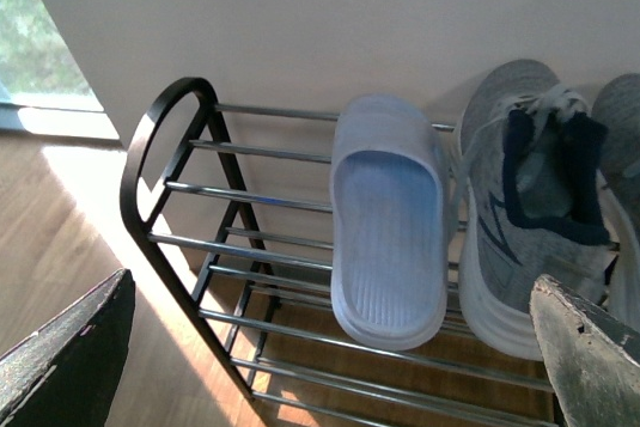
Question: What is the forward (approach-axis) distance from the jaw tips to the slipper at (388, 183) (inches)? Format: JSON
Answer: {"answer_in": 10.9}

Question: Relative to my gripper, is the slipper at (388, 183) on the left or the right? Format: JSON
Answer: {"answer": "right"}

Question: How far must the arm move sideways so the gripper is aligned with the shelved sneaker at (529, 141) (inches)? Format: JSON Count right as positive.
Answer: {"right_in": 5.8}

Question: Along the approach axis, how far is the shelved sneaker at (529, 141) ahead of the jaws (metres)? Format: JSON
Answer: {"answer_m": 0.210}

